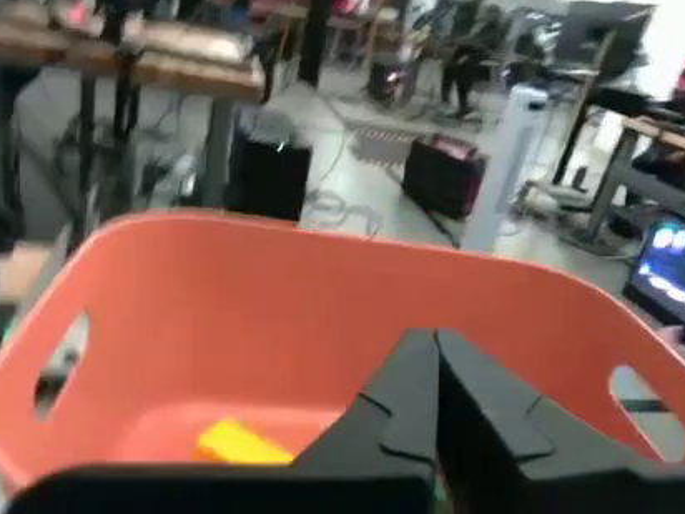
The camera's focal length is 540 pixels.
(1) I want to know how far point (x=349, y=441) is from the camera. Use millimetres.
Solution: Depth: 63 millimetres.
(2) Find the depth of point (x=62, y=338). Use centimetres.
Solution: It's 22.1 centimetres away.
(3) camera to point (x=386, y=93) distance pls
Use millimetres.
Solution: Estimated at 4859 millimetres.
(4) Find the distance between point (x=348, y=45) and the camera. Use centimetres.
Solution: 489.4 centimetres, roughly.
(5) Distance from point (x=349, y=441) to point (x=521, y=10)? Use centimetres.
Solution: They're about 483.6 centimetres apart.
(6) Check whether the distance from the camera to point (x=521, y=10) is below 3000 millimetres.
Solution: no
